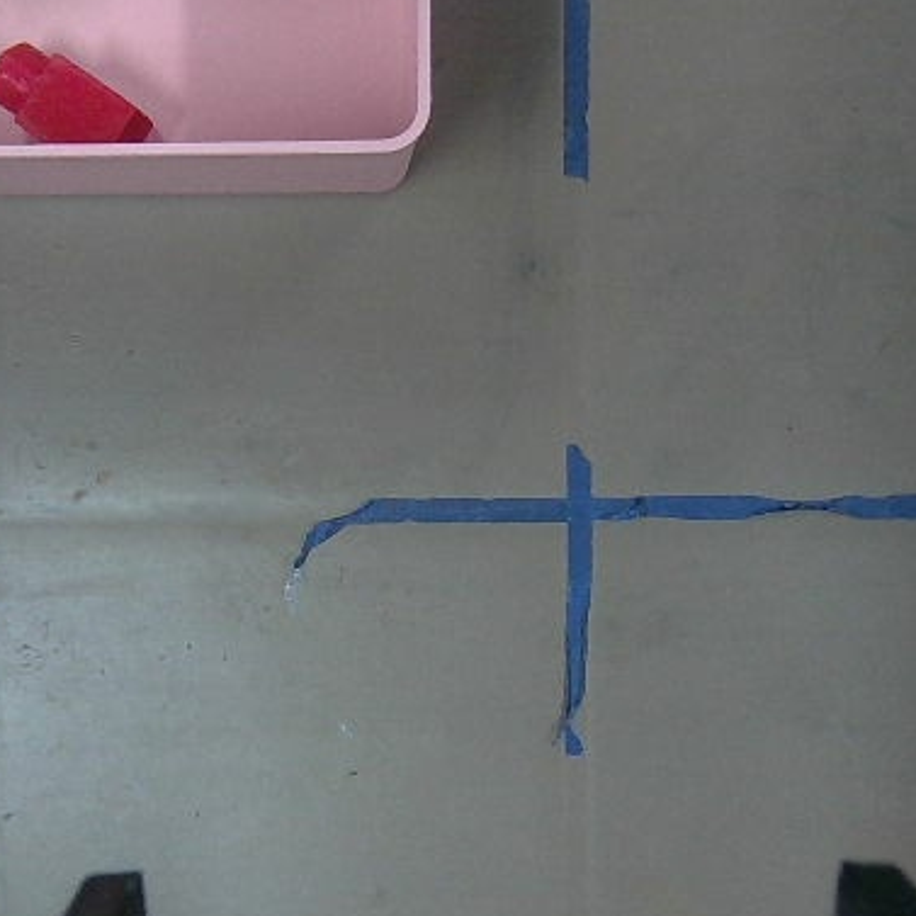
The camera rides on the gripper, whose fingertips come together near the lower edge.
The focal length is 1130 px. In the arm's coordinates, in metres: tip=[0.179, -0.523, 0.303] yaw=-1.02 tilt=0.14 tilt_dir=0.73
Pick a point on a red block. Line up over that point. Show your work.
Red block: pixel (52, 95)
Going straight down, the gripper lands at: (453, 644)
Error right in the image ≈ -0.148 m
Error up in the image ≈ 0.218 m
Image right, in the arm's axes = (cos(yaw), sin(yaw)) = (cos(-1.02), sin(-1.02)) = (0.523, -0.852)
Image up, in the arm's axes = (-sin(yaw), cos(yaw)) = (0.852, 0.523)
Move = error right × image right + error up × image up = -0.148 × (0.523, -0.852) + 0.218 × (0.852, 0.523) = (0.108, 0.240) m
Target = tip + move = (0.179, -0.523) + (0.108, 0.240) = (0.287, -0.283) m
Length of the move = √(0.108² + 0.240²) = 0.263 m
Lined up to begin with (within 0.02 m)? 0.263 ≥ 0.02, so no
